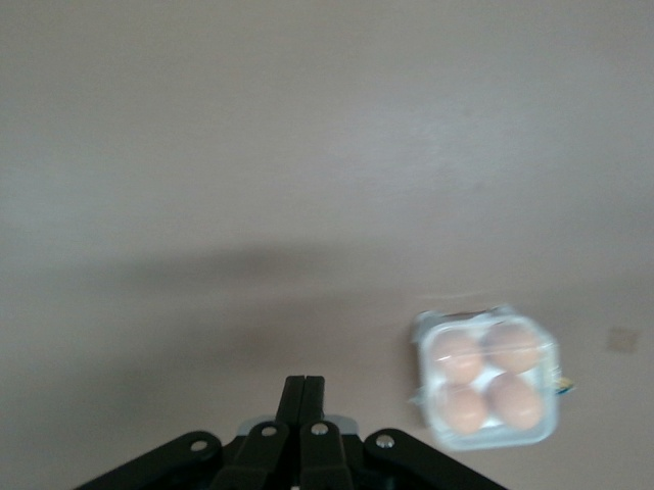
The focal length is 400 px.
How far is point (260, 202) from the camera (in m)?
0.350
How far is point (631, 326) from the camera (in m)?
0.369
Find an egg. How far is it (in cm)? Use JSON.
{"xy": [514, 400], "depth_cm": 31.8}
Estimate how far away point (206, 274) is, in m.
0.356
